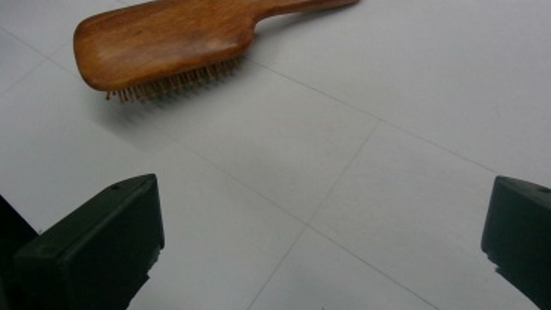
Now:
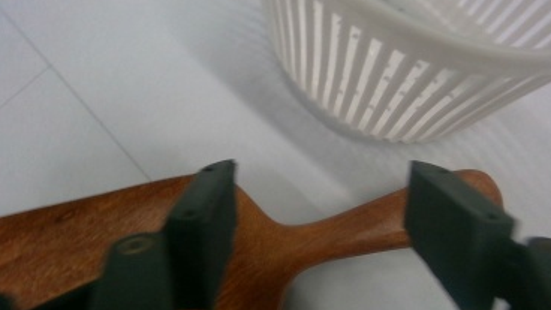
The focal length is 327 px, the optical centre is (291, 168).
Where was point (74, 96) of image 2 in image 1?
hidden
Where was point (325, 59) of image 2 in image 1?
out of view
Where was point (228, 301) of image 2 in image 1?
[224, 15]
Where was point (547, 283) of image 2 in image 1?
on the gripper
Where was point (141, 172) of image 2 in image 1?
hidden
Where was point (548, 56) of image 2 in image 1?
out of view
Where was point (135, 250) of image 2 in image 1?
on the gripper
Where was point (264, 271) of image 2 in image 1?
[241, 7]
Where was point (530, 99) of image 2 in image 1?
out of view
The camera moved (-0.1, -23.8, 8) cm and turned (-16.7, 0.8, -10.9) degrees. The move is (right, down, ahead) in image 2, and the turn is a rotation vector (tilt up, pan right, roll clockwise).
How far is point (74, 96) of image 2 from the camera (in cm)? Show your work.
Match in image 1: hidden, so can't triangulate
Estimated depth ≈ 18.4 cm
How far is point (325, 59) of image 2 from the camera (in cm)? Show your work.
Match in image 1: out of view, so can't triangulate
Estimated depth ≈ 11.7 cm
